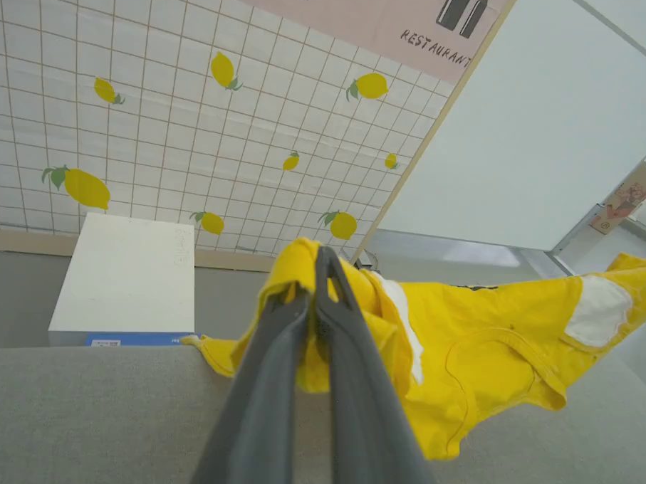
What's the z-distance of the surface at <488, 331> from the camera? Tell me briefly.
The surface at <488, 331> has a depth from the camera of 28.5 centimetres.
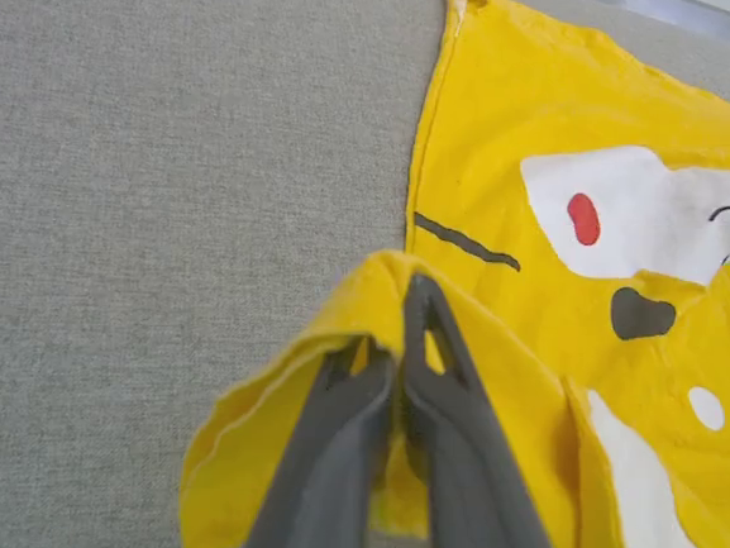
What's the z-distance of the surface at <166, 480> from the camera? Tell me briefly.
The surface at <166, 480> has a depth from the camera of 17.7 centimetres.
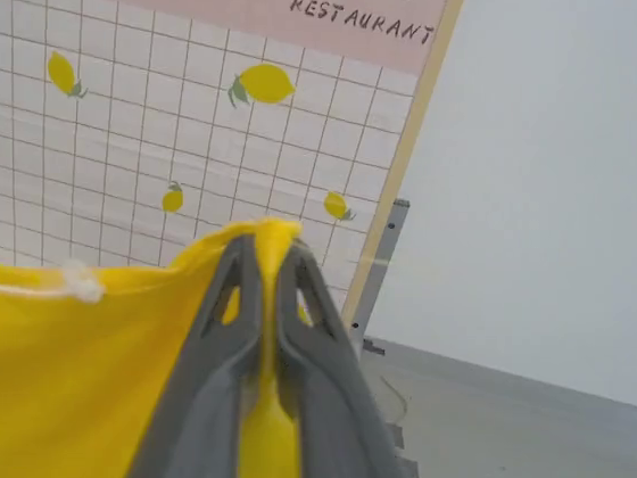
What's the z-distance of the surface at <405, 283> from the camera? Tell me briefly.
The surface at <405, 283> has a depth from the camera of 103.5 centimetres.
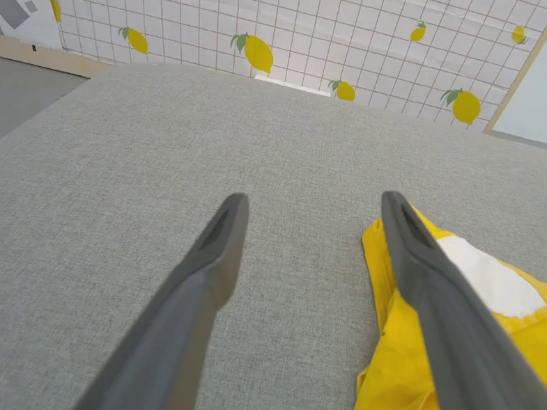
What's the z-distance of the surface at <279, 283> from the camera? Tell me briefly.
The surface at <279, 283> has a depth from the camera of 21.8 centimetres.
